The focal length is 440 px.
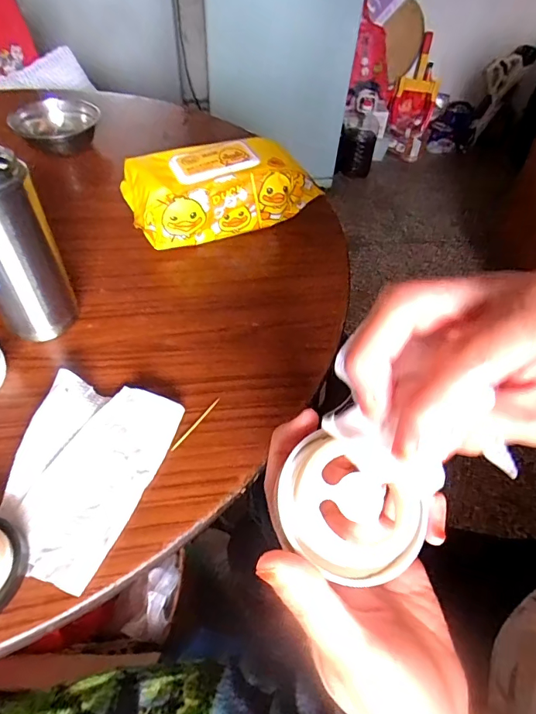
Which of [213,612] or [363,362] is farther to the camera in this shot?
[213,612]

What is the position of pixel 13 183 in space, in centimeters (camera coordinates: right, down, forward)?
(-18.9, -12.9, 32.7)

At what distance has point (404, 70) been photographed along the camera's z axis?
7.038 ft

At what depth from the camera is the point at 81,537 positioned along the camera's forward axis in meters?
0.30

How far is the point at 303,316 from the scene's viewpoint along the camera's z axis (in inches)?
17.71

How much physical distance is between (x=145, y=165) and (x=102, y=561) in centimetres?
40.2

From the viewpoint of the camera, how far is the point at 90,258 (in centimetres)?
49.1

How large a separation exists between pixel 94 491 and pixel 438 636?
23.5 centimetres

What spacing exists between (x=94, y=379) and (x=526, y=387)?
0.33 m

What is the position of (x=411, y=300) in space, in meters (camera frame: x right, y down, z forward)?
(0.057, -0.022, 0.174)

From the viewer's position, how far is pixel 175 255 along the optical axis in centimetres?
50.1

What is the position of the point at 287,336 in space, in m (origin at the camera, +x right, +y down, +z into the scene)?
(0.019, -0.020, 0.430)

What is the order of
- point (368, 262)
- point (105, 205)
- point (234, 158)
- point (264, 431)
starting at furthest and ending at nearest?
point (368, 262) → point (105, 205) → point (234, 158) → point (264, 431)

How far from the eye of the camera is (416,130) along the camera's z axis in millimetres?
2174

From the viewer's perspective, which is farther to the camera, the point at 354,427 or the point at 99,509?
the point at 99,509

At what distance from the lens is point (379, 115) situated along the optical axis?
2.10m

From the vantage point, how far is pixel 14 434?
1.132ft

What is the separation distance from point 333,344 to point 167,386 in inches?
6.33

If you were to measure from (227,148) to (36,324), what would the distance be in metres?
0.29

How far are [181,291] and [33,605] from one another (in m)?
0.30

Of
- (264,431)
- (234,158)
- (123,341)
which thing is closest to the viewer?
(264,431)

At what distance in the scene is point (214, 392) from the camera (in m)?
0.38

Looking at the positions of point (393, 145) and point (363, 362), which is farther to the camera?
point (393, 145)
